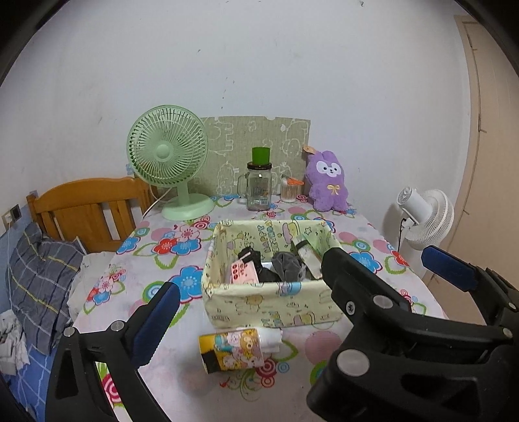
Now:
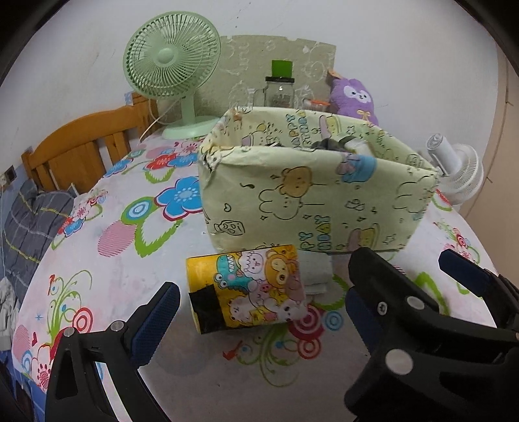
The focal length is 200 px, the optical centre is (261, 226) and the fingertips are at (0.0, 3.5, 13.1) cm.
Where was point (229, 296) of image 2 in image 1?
[222, 355]
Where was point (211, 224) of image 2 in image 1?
[210, 315]
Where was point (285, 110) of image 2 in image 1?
[257, 222]
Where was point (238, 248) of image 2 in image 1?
[226, 326]
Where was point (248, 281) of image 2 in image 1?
[231, 348]
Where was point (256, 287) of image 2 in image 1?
[235, 350]
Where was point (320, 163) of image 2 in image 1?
[266, 291]
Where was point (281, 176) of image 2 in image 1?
[245, 298]
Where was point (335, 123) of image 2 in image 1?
[295, 227]
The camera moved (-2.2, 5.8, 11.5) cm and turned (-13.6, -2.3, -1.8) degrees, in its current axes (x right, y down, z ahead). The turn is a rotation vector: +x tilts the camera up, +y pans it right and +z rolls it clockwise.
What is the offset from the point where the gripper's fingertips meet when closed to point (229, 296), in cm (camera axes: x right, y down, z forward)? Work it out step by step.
Same point in image 1: (222, 355)
Lens distortion: too large to triangulate
Estimated depth ≈ 11.9 cm
Right of the camera ≈ -2.0 cm
Down from the camera ≈ 4.4 cm
Offset = (right, down, depth) - fingertips = (-2.0, 4.4, 11.9) - (0.0, 3.5, 13.1) = (-2.0, 0.9, -1.2) cm
Would the fingertips close on that exact spot? yes
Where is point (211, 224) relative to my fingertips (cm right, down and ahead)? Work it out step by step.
Same point in image 1: (210, 315)
Lens distortion: too large to triangulate
Estimated depth ≈ 14.9 cm
Right of the camera = (x - centre x) * depth / focal length = (211 - 261) * 14.9 / 200 = -3.7 cm
Down from the camera = (y - centre y) * depth / focal length = (224 - 226) * 14.9 / 200 = -0.1 cm
Offset = (right, down, depth) - fingertips = (-3.7, -0.1, 14.9) - (0.0, 3.5, 13.1) = (-3.7, -3.6, 1.8) cm
Would the fingertips close on that exact spot? no
